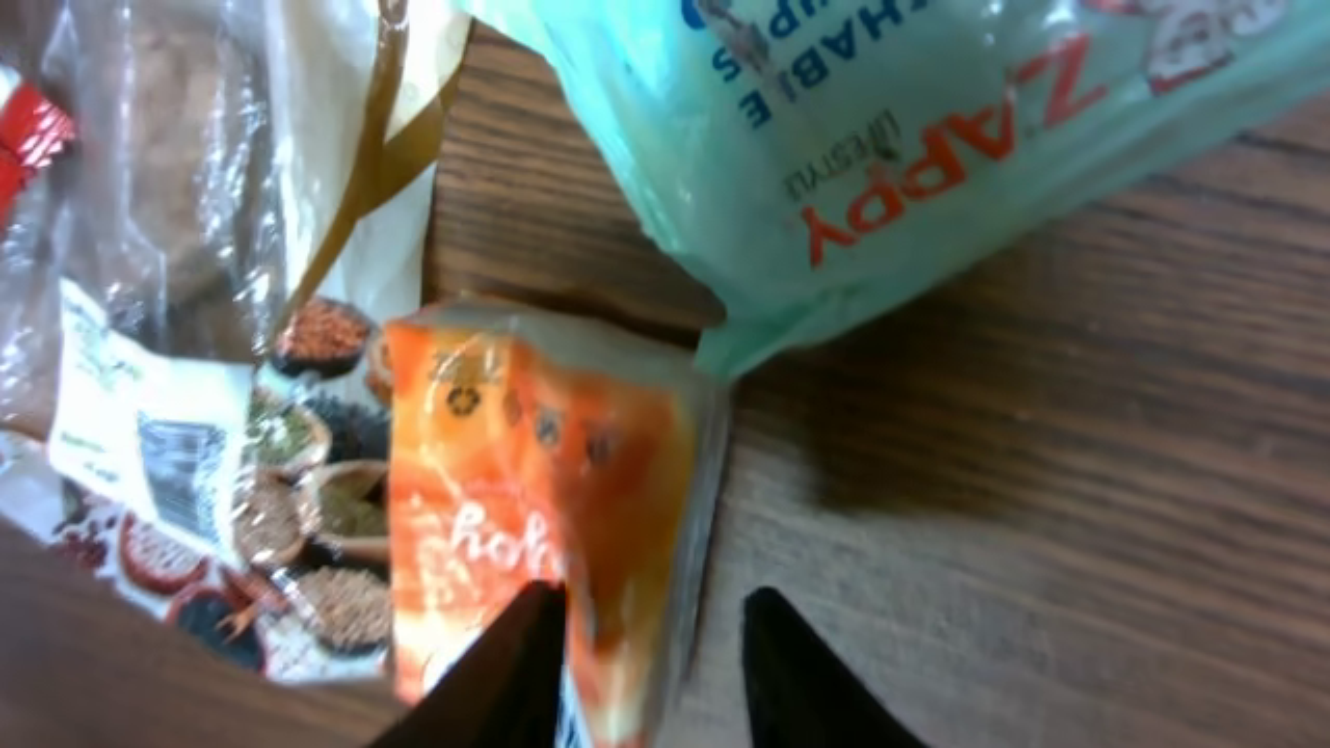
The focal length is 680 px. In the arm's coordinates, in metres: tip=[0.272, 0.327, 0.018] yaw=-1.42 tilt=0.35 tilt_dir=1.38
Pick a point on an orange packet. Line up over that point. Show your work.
Orange packet: at (528, 499)
Spot straight below the gripper: (665, 603)
Gap right in the image ≈ -0.021 m
Gap up in the image ≈ 0.012 m
Image right, in the arm's axes = (cos(yaw), sin(yaw)) = (cos(-1.42), sin(-1.42)) = (0.150, -0.989)
Image up, in the arm's axes = (-sin(yaw), cos(yaw)) = (0.989, 0.150)
Move = gap right × image right + gap up × image up = -0.021 × (0.150, -0.989) + 0.012 × (0.989, 0.150) = (0.009, 0.023) m
Goal = tip + move = (0.272, 0.327) + (0.009, 0.023) = (0.281, 0.350) m
Length of the move = √(0.009² + 0.023²) = 0.025 m
Already lined up (within 0.02 m)? 0.025 ≥ 0.02, so no
